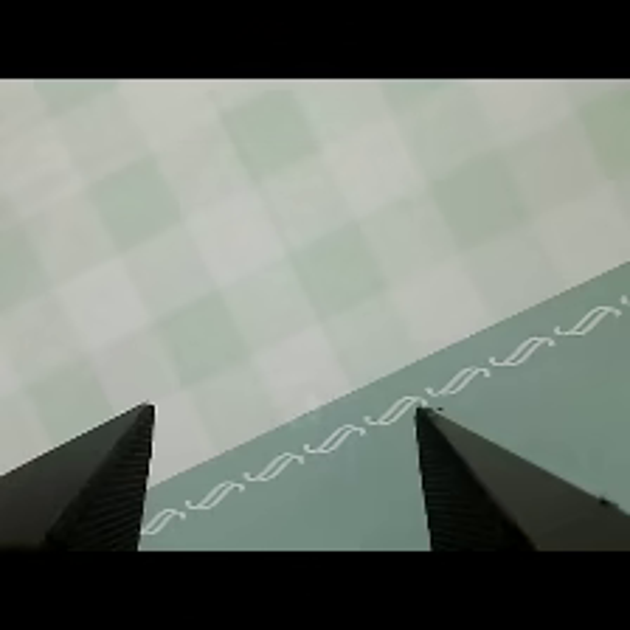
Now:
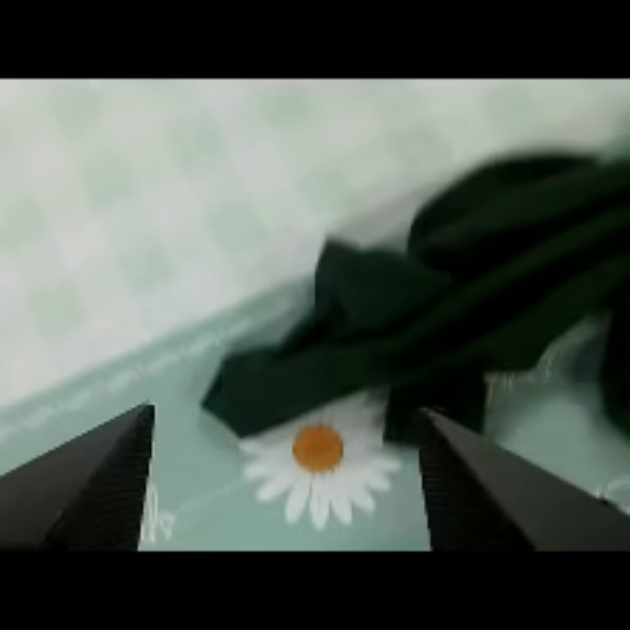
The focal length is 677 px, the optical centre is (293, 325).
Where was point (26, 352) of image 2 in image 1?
out of view
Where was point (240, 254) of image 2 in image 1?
[208, 392]
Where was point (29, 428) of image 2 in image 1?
out of view
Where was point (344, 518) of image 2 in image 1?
out of view
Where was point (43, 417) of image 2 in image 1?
out of view
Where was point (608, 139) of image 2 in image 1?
out of view
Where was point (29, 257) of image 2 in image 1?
out of view
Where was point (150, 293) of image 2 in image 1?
hidden
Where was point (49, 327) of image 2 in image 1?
out of view
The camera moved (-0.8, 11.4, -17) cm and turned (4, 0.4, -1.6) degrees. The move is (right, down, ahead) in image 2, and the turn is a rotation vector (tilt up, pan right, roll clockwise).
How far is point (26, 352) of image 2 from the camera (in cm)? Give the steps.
In image 1: out of view, so can't triangulate
Depth ~ 53.0 cm
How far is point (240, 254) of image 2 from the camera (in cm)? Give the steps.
In image 1: (208, 392)
Lens distortion: small
Corrected for the turn = (208, 392) rotated by (-4, -0.4, 1.6) degrees = (200, 438)
Shift in y = 438 - 254 = 184 px
Pixels from centre = 438 - 325 = 113 px
Depth = (focal length * move down - pixels from centre * move ahead) / shift = (677 * 11.4 - 113 * (-17)) / 184 = (7717.8 - (-1921)) / 184 = 9638.8 / 184 = 52.4 cm
